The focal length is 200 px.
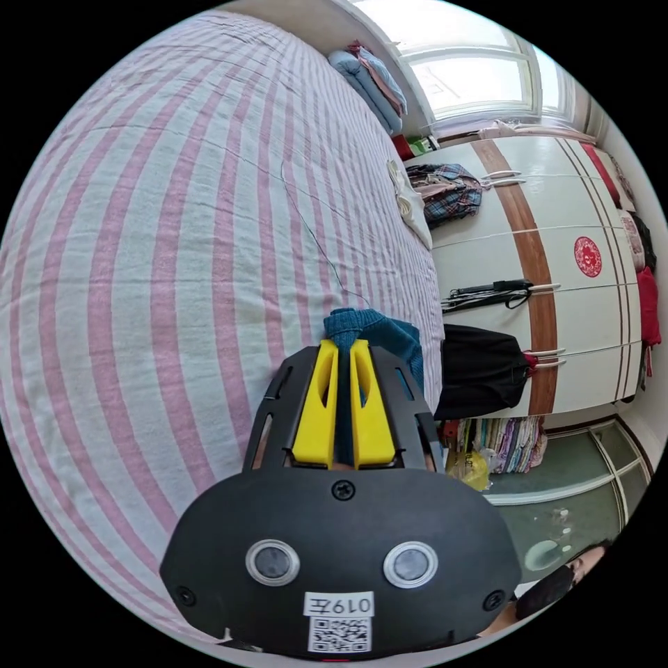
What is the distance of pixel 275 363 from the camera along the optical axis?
5.92 inches

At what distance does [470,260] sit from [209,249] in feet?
6.160

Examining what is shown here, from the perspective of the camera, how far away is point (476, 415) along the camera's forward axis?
51.42 inches

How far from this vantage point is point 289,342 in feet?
0.543

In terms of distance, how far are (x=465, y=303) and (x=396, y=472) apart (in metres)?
1.769

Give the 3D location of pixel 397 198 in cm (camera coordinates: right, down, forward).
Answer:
(22.3, -51.2, 59.2)

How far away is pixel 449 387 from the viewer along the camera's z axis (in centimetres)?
142.7

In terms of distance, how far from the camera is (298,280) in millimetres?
182

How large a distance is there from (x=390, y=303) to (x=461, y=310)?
148.6 cm

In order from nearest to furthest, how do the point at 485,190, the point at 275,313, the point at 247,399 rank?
the point at 247,399, the point at 275,313, the point at 485,190

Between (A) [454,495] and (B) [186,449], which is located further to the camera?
(B) [186,449]

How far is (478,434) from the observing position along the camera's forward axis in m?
1.546

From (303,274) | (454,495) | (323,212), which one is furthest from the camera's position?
(323,212)

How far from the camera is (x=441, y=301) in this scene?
155.9 centimetres

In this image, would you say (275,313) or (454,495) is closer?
(454,495)

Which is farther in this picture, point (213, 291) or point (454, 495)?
point (213, 291)

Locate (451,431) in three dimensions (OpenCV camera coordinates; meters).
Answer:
(1.248, 1.011, 1.766)

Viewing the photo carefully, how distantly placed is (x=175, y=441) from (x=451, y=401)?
5.759ft

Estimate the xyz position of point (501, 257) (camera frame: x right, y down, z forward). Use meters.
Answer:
(1.381, -0.679, 1.210)

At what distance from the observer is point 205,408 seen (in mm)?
103

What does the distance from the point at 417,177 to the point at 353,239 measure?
5.801 feet

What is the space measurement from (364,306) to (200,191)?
0.806 ft

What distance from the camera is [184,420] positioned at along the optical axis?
91 millimetres
